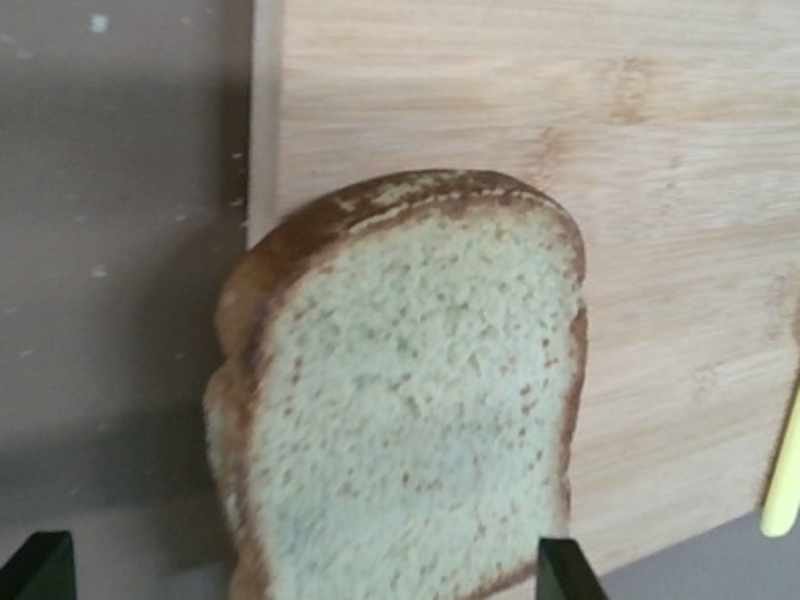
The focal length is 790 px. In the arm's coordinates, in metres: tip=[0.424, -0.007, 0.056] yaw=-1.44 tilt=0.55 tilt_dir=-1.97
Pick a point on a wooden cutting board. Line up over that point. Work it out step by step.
Wooden cutting board: at (625, 82)
Spot straight below the gripper: (260, 480)
Gap right in the image ~ 0.122 m
Gap up in the image ~ 0.081 m
Image right, in the arm's axes = (cos(yaw), sin(yaw)) = (cos(-1.44), sin(-1.44)) = (0.130, -0.991)
Image up, in the arm's axes = (-sin(yaw), cos(yaw)) = (0.991, 0.130)
Move = gap right * image right + gap up * image up = 0.122 * (0.130, -0.991) + 0.081 * (0.991, 0.130) = (0.096, -0.110) m
Target = tip + move = (0.424, -0.007) + (0.096, -0.110) = (0.520, -0.117) m
Distance to move = sqrt(0.096**2 + (-0.110)**2) = 0.146 m
Already lined up (within 0.02 m)? 0.146 >= 0.02, so no
